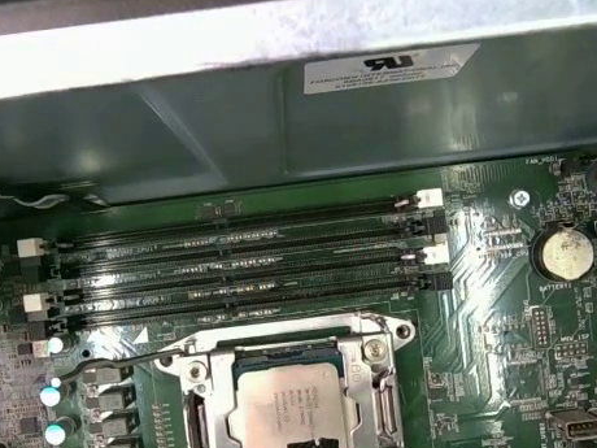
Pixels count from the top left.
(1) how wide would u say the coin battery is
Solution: 23 millimetres
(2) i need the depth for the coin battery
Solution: 197 millimetres
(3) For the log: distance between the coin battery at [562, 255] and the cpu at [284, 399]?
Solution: 120 millimetres
